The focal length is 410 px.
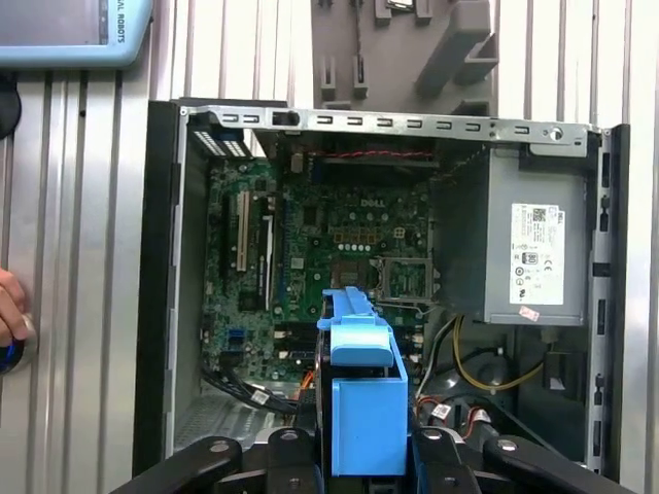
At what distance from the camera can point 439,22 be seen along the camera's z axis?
46.9 cm

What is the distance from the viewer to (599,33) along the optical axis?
48.5 centimetres

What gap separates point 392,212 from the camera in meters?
0.453

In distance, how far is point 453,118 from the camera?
30.0 centimetres

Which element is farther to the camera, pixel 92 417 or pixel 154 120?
pixel 92 417

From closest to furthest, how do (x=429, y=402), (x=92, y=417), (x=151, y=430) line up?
(x=151, y=430) < (x=429, y=402) < (x=92, y=417)

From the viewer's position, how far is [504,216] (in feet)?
1.034

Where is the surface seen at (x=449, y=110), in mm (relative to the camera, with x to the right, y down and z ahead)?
(141, -162, 469)

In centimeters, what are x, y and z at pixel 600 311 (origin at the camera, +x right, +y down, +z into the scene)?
(20.8, 4.5, 30.7)

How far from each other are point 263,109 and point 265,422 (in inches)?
10.82

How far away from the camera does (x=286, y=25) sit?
18.72 inches

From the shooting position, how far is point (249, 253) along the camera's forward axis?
1.462 feet

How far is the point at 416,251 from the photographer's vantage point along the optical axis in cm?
45.1

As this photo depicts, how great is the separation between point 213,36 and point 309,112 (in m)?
0.260

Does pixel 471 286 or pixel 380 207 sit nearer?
pixel 471 286

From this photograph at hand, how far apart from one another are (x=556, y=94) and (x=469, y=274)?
288 millimetres

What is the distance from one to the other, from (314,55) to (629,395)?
0.545 metres

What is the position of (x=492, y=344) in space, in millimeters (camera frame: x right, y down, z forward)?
(189, 106, 464)

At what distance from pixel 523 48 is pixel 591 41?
84mm

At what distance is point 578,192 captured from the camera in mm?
317

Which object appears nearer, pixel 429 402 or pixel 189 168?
pixel 189 168

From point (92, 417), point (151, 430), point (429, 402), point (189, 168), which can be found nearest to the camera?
point (151, 430)

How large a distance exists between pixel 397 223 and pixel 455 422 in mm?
216
